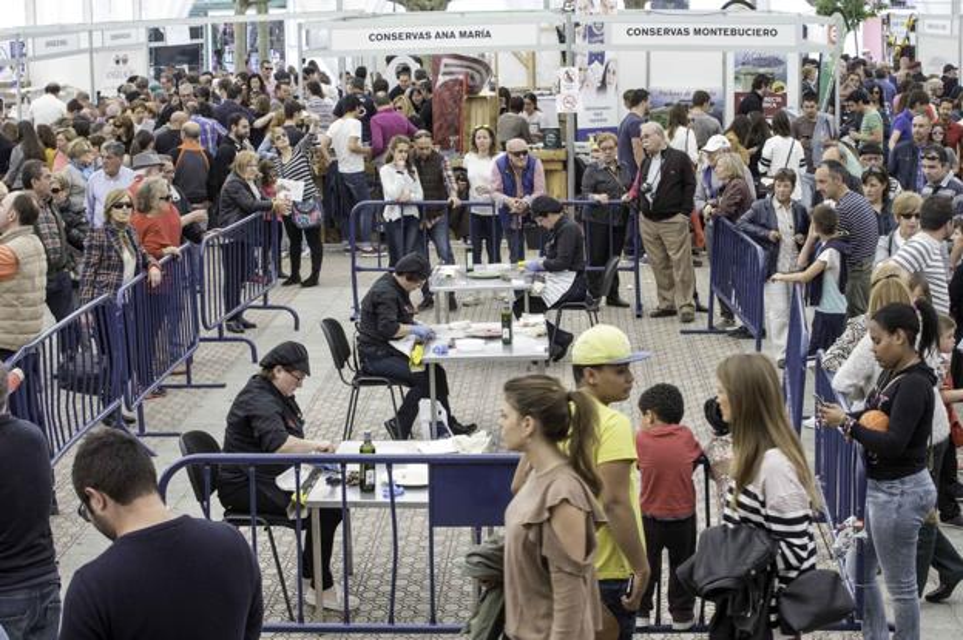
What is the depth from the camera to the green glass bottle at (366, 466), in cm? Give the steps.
Opposite edges: (367, 431), (366, 493)
True size across the view ≈ 30.5 cm
Apparent size = √((367 - 366)² + (493 - 431)²) = 62 px
Focal length ≈ 1630 px
Distance = focal length · true size / apparent size = 1630 · 30.5 / 62 = 801.9 cm
